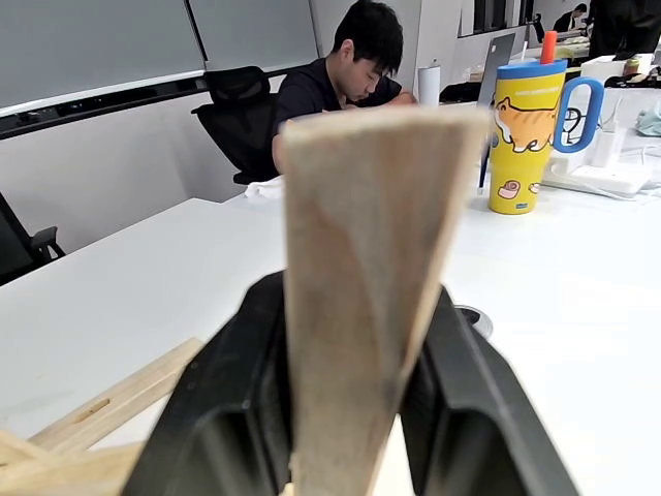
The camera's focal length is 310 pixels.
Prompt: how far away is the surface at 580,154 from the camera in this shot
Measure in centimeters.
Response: Estimated at 51.6cm.

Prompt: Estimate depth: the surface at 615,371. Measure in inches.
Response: I'd estimate 10.0in.

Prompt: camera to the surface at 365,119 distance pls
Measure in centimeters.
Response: The depth is 4.7cm.

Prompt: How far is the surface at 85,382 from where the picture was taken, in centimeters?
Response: Its depth is about 33.3cm.

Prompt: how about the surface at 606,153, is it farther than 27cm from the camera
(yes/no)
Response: Yes

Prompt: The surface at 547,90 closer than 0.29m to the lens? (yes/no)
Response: No

